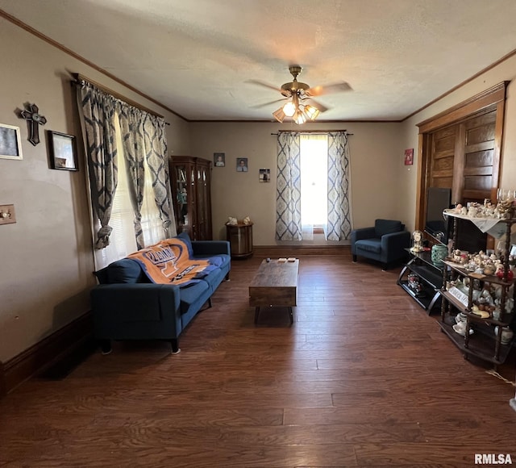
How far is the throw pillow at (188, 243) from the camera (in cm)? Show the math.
Endpoints: (177, 235), (192, 257)
True span ≈ 39.1 cm
Span in pixels = √((192 - 177)² + (257 - 235)²) = 27 px
Focal length ≈ 300 px
Distance from the camera = focal length × true span / span in pixels = 300 × 39.1 / 27 = 434.4 cm
